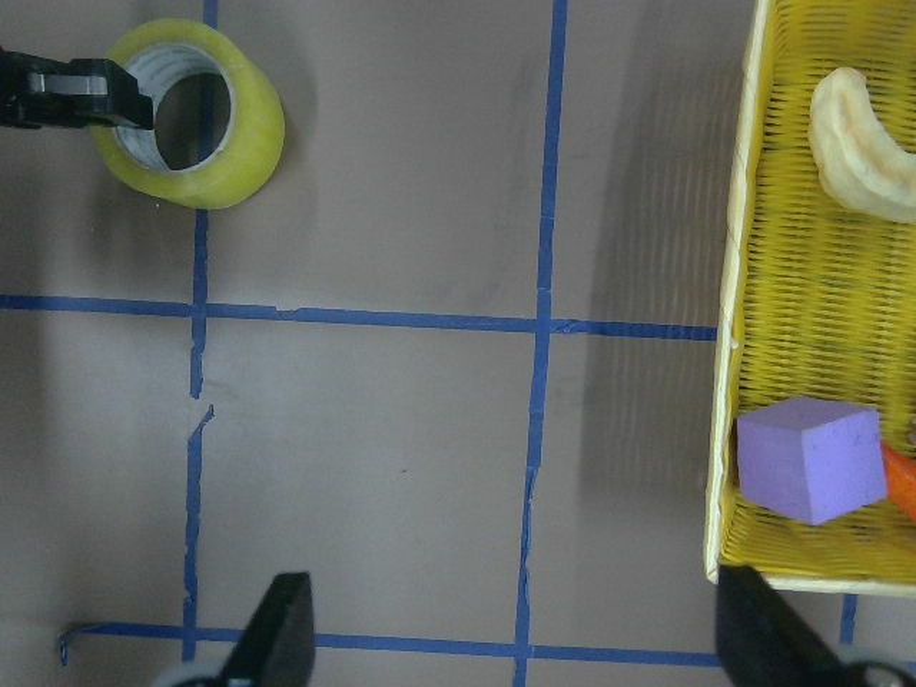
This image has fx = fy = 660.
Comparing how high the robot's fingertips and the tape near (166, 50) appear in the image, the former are lower.
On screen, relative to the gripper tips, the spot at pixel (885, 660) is lower.
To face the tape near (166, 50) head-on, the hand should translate 0.201 m to the left and 0.216 m up.
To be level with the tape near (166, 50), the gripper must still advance 0.281 m.
